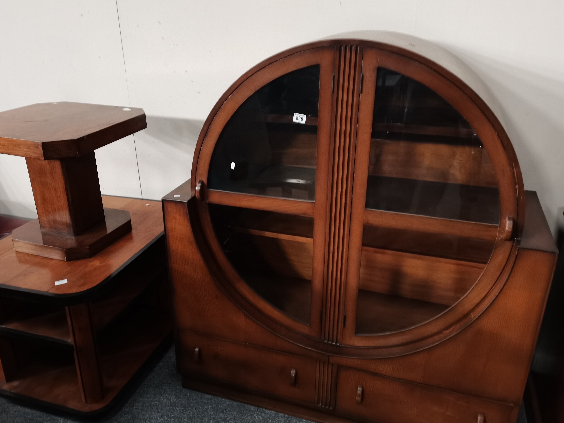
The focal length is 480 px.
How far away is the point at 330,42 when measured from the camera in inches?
47.0

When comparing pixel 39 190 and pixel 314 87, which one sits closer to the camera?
pixel 314 87

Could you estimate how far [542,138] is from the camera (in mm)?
1570

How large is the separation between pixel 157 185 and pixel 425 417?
1.38m

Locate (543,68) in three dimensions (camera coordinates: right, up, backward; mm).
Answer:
(796, 437, -1496)

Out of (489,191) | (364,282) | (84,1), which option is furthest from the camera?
(84,1)

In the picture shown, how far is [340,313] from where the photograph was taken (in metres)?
1.48

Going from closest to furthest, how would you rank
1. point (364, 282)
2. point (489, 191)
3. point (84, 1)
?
point (489, 191) < point (364, 282) < point (84, 1)

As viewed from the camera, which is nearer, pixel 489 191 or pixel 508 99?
pixel 489 191

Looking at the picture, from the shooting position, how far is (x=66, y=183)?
5.00 ft

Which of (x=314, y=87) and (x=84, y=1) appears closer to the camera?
(x=314, y=87)

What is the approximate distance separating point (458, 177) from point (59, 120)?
4.17 feet

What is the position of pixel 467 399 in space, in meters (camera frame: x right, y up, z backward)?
(0.56, -0.56, -1.45)

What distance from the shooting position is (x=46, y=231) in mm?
1667

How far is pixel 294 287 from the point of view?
1559 millimetres

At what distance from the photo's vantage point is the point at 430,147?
4.15 ft

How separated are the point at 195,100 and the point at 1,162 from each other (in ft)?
3.69

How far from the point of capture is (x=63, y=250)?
1.58 meters

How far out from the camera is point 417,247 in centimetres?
142

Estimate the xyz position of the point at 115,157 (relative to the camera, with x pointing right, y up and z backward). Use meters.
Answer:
(-0.74, 0.24, -2.08)

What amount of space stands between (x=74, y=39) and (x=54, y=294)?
3.48 ft

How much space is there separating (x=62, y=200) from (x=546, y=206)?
63.9 inches

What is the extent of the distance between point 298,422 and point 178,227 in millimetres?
802
